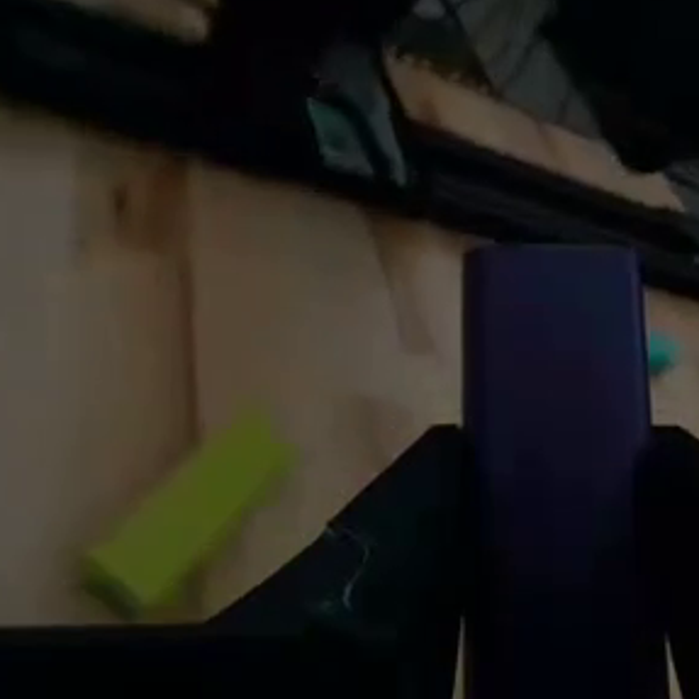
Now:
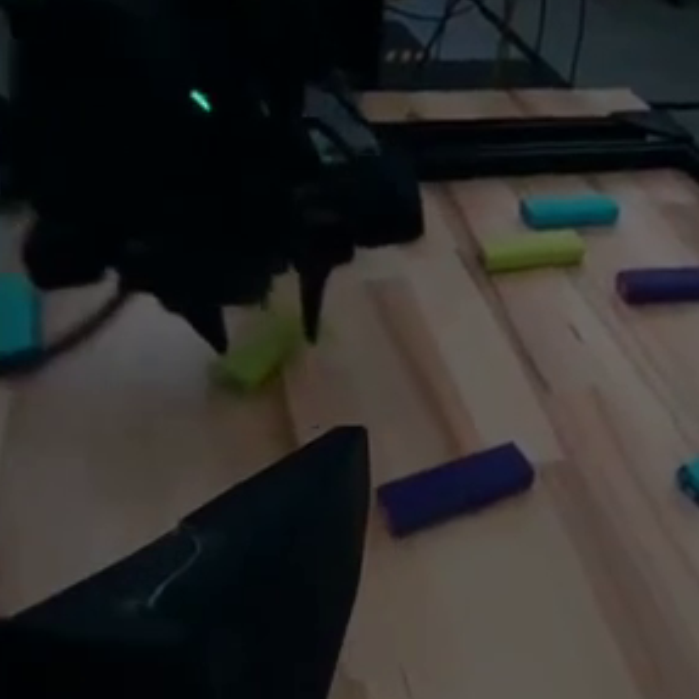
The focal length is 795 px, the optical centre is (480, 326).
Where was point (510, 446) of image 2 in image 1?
out of view
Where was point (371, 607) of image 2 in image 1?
out of view
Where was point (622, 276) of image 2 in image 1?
hidden
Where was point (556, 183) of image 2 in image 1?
hidden
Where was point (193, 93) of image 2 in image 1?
moved
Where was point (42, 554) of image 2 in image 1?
out of view
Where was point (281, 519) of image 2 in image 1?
on the gripper
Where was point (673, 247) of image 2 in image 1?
out of view
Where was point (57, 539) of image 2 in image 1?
out of view
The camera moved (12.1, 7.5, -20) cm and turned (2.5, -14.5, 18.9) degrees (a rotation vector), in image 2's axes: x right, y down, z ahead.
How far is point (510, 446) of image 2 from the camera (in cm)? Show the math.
Same point in image 1: out of view, so can't triangulate
Depth ≈ 40.2 cm
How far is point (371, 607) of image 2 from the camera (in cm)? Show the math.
Same point in image 1: out of view, so can't triangulate
Depth ≈ 33.7 cm
